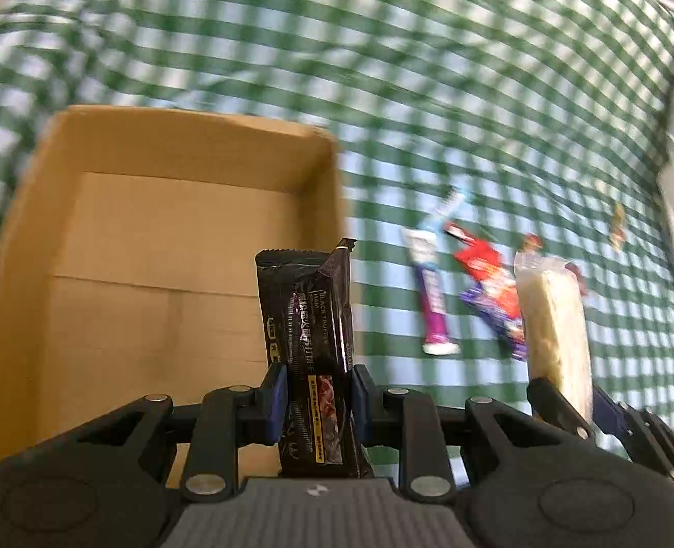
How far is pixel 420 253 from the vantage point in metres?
0.470

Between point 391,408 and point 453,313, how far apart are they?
14.89 inches

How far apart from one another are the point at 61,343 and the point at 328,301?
0.959 feet

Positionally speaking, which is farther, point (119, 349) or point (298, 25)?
point (298, 25)

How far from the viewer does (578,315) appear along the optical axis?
22.5 cm

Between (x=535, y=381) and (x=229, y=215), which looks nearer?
(x=535, y=381)

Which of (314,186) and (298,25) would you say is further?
(298,25)

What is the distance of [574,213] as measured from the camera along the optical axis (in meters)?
0.609

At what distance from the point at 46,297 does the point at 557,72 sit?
0.807 m

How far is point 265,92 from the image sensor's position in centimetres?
48.0

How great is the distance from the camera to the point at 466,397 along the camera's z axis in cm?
40.5

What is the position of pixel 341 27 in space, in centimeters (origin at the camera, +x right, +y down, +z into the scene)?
(1.0, -36.0, 47.4)

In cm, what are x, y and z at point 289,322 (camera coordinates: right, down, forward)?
(-1.8, 1.8, 14.3)

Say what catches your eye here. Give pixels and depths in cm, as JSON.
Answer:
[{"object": "open cardboard box", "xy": [74, 225], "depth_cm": 33.0}, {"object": "black snack bar", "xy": [311, 328], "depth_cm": 14.2}, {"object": "purple tube", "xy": [434, 297], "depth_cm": 44.4}]

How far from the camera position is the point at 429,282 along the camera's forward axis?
453 millimetres

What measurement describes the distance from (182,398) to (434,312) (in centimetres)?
28.8

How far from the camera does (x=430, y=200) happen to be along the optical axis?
0.515m

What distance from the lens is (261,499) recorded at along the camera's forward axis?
0.055m
